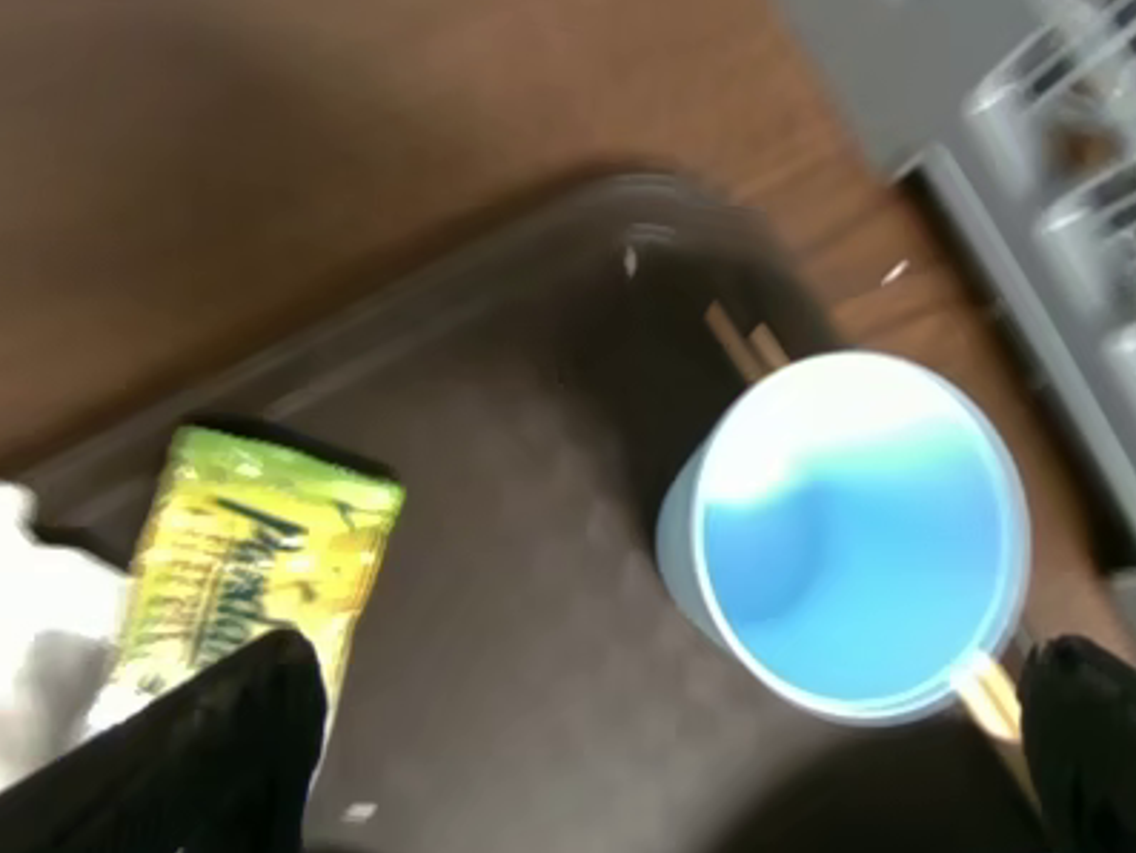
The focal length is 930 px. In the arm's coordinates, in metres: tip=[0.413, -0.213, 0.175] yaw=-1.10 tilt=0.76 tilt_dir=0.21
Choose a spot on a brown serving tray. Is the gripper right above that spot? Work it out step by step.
Brown serving tray: pixel (556, 739)
Going straight down, the gripper lands at: (525, 639)
Offset right in the picture ≈ 0.010 m
Offset up in the picture ≈ -0.026 m
Picture right, in the arm's axes = (cos(yaw), sin(yaw)) = (cos(-1.10), sin(-1.10)) = (0.454, -0.891)
Picture up, in the arm's axes = (-sin(yaw), cos(yaw)) = (0.891, 0.454)
Move = offset right × picture right + offset up × picture up = 0.010 × (0.454, -0.891) + (-0.026) × (0.891, 0.454) = (-0.019, -0.021) m
New position = tip + move = (0.413, -0.213) + (-0.019, -0.021) = (0.394, -0.234) m
Length of the move = √((-0.019)² + (-0.021)²) = 0.028 m
Lined up (within 0.02 m)? 0.028 ≥ 0.02, so no
